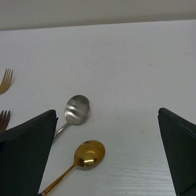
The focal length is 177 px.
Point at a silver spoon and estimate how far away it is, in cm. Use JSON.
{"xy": [78, 108], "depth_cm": 29.4}
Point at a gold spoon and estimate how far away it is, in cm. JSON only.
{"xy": [88, 153], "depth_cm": 26.0}
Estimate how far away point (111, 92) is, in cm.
33.4
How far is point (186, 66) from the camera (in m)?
0.355
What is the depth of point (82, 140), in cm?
27.9
